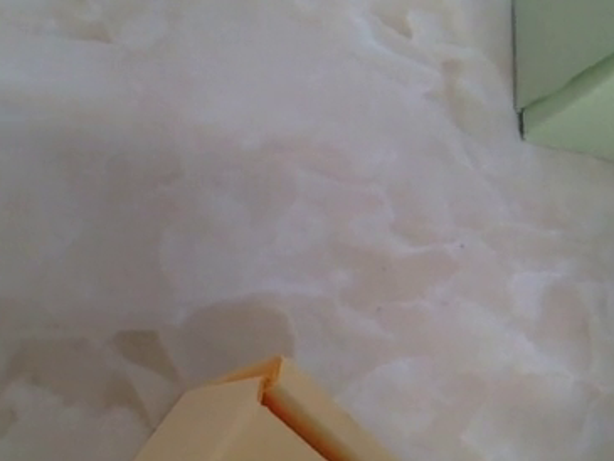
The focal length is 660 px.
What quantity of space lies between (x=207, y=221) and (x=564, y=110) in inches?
4.23

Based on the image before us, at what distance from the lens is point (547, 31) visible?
0.199 m

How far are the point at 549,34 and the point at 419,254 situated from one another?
79mm

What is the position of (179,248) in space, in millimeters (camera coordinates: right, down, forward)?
(-28, 4, 141)

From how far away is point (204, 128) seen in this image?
0.497 feet

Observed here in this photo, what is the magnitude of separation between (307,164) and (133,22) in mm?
51

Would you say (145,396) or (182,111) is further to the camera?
(182,111)

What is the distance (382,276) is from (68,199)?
7.7 cm

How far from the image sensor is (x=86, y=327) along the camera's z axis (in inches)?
4.98

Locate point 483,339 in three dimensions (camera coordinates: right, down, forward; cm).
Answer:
(4.6, 2.9, 17.5)

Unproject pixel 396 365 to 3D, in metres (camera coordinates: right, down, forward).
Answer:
(0.021, 0.033, 0.159)

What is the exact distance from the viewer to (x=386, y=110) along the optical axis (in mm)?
180

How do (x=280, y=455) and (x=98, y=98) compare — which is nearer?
(x=280, y=455)

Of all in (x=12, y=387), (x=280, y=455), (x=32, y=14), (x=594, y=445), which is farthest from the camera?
(x=594, y=445)

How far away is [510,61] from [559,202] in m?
0.045

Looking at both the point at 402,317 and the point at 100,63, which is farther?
the point at 402,317

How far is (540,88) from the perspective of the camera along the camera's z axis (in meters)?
0.197

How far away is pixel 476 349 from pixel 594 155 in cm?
8.2

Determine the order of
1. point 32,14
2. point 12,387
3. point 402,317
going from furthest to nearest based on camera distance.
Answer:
point 402,317 → point 32,14 → point 12,387

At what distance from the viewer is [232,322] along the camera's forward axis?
5.59 inches

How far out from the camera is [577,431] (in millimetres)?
183

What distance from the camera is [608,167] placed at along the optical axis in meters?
0.219

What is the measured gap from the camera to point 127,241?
13.5 cm
